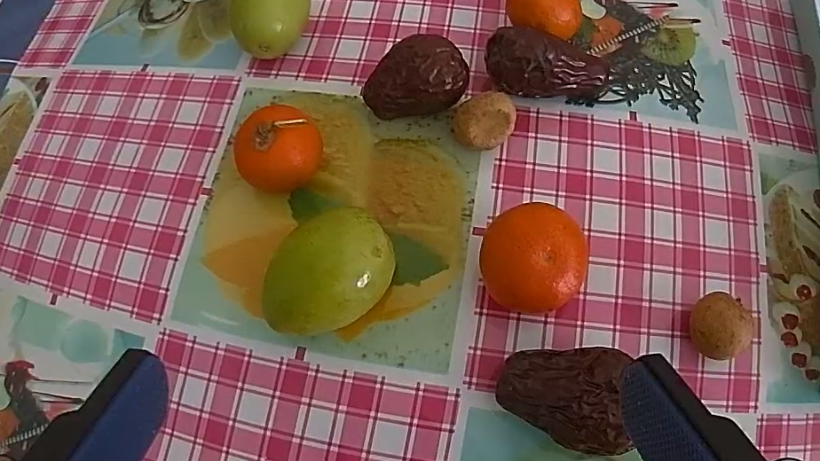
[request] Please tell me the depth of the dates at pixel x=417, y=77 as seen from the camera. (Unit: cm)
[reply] 21.1 centimeters
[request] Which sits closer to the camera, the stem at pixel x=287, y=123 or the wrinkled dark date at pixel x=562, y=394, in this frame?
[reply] the wrinkled dark date
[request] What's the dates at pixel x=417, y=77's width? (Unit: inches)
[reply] 1.7 inches
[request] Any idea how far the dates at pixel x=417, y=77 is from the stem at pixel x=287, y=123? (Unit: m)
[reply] 0.054 meters
